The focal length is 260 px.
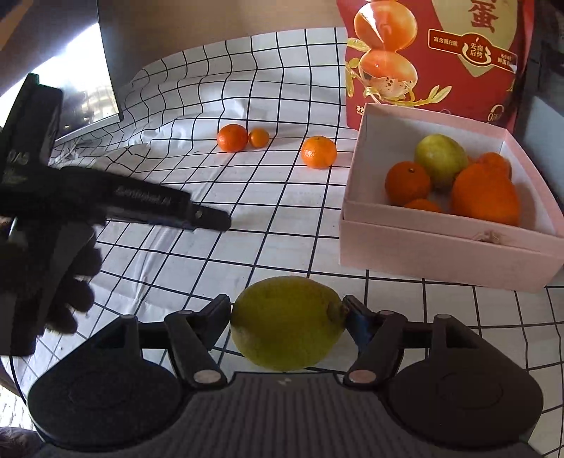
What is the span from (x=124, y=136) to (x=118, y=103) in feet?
0.513

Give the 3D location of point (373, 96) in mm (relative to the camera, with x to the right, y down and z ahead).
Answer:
(119, -189, 303)

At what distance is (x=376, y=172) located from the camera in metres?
0.281

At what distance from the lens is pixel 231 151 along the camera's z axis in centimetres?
36.4

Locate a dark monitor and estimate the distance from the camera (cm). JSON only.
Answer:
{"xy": [88, 70], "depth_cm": 29.5}

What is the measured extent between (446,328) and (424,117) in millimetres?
279

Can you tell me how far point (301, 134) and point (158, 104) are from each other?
0.294m

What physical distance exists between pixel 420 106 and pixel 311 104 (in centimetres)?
16.9

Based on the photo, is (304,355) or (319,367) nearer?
(304,355)

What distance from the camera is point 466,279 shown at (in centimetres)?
17.3

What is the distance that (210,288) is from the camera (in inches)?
8.44

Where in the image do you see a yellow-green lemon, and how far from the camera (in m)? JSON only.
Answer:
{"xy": [287, 322], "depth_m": 0.111}

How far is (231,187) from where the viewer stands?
1.017 ft

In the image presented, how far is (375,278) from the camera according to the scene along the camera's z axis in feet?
0.648

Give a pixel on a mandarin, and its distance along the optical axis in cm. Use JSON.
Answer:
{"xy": [406, 183], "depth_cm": 21.8}

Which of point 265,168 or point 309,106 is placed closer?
point 265,168

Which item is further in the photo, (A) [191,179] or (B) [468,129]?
(A) [191,179]

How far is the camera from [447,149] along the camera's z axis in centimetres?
21.4

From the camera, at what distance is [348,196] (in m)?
0.169

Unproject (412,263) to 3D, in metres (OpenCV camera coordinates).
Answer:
(0.096, 0.020, 0.181)

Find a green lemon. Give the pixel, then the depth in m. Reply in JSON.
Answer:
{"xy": [440, 160], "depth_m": 0.218}

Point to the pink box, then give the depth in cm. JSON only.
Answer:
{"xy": [440, 243], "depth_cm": 15.7}
